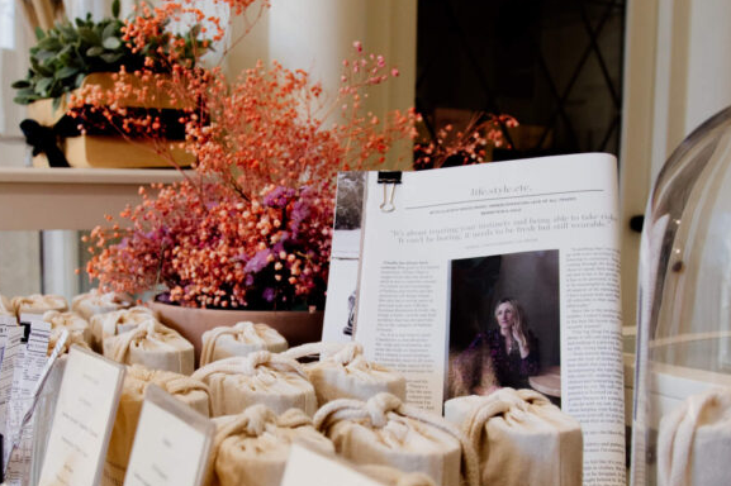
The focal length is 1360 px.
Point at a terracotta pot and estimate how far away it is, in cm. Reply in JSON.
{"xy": [221, 318], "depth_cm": 95.2}
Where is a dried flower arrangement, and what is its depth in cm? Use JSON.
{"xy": [245, 158], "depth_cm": 108.6}
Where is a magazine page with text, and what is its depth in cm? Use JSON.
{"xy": [504, 291], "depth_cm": 83.8}
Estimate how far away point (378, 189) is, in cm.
92.4
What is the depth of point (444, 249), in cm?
87.6
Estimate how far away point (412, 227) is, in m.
0.900
